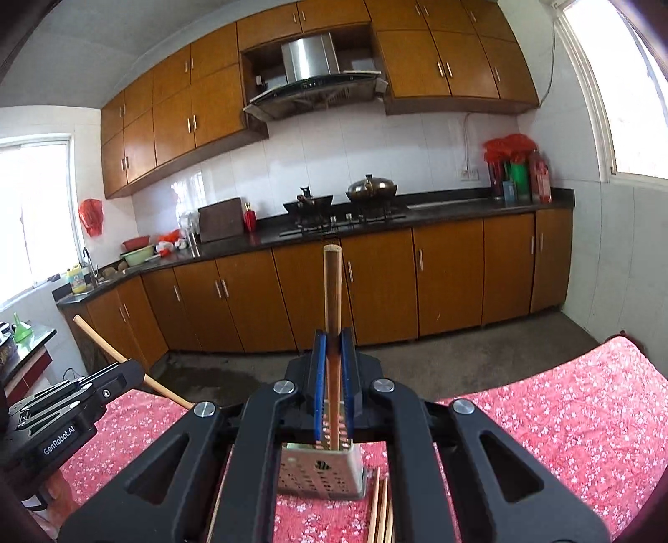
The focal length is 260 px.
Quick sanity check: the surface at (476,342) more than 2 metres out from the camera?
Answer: no
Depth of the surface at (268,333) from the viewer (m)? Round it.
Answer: 1.6
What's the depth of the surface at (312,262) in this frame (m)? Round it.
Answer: 1.4
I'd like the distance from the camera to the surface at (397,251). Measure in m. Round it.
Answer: 1.3
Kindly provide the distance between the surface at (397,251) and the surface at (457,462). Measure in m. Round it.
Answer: 1.3
